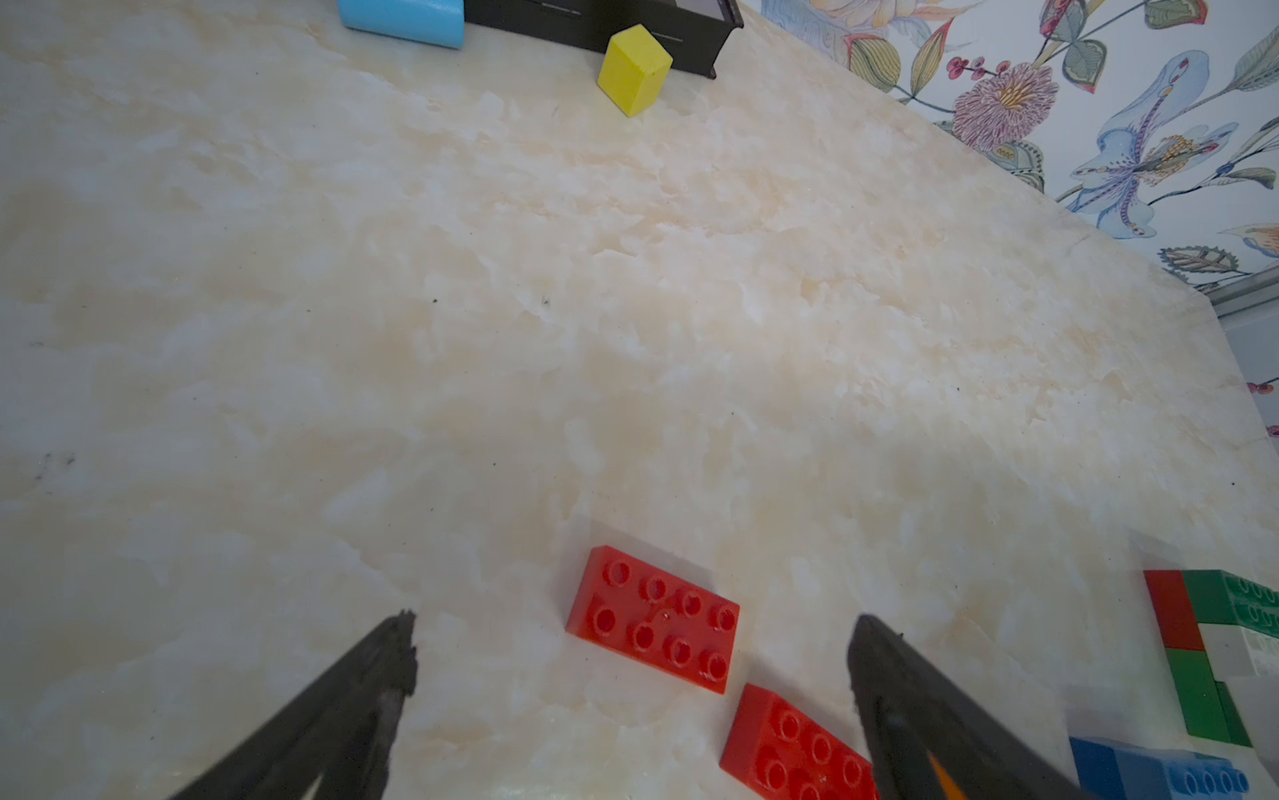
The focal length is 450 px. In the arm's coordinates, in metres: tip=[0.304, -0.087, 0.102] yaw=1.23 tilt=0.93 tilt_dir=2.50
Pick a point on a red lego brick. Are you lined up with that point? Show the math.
Red lego brick: at (641, 612)
Where the gripper would land, going straight down: (545, 621)
Gap right in the picture: about 0.034 m
Gap up in the picture: about 0.003 m
Picture right, in the arm's axes = (cos(yaw), sin(yaw)) = (cos(1.23), sin(1.23)) = (0.334, 0.942)
Picture up, in the arm's axes = (-sin(yaw), cos(yaw)) = (-0.942, 0.334)
Move = gap right * picture right + gap up * picture up = 0.034 * (0.334, 0.942) + 0.003 * (-0.942, 0.334) = (0.009, 0.033) m
Target = tip + move = (0.304, -0.087) + (0.009, 0.033) = (0.313, -0.054) m
Distance to move = sqrt(0.009^2 + 0.033^2) = 0.034 m
Lined up (within 0.02 m)? 0.034 >= 0.02, so no
